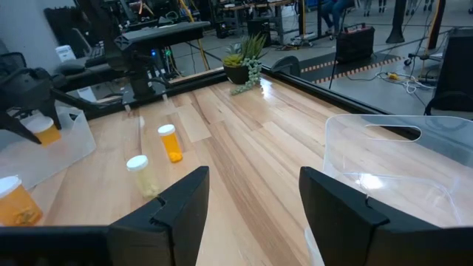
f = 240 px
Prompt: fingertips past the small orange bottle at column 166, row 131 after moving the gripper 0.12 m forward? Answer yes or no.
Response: No

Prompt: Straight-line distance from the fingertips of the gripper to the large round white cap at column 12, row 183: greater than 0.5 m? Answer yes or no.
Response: No

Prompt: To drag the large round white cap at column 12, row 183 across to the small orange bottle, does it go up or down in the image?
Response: Up

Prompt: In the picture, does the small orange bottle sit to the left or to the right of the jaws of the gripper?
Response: Left

